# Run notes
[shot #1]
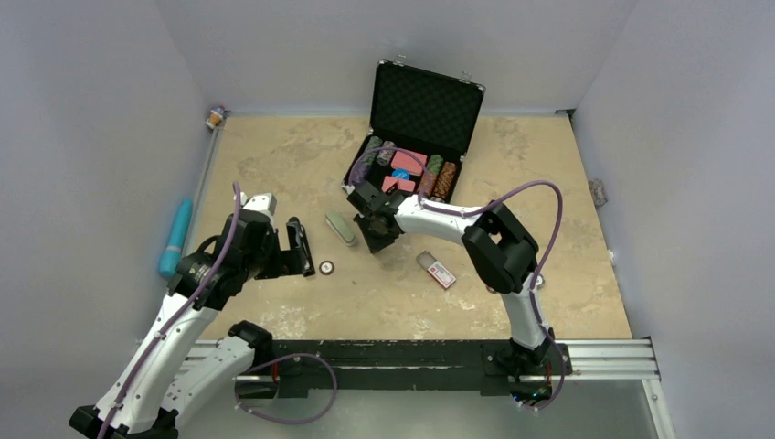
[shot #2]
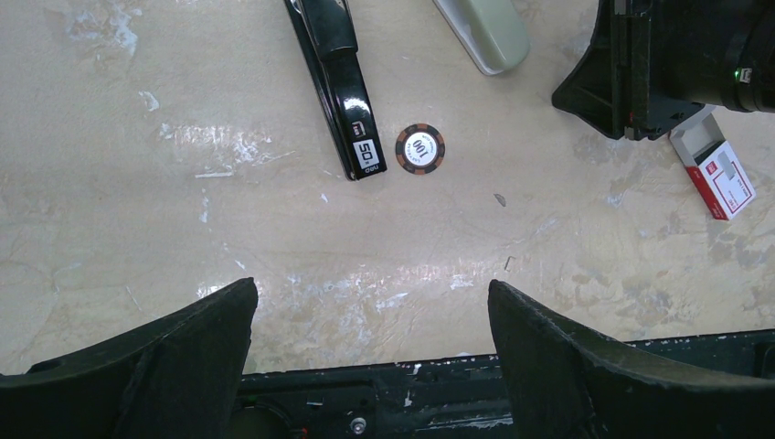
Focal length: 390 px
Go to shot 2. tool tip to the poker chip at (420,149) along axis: 17.0 cm
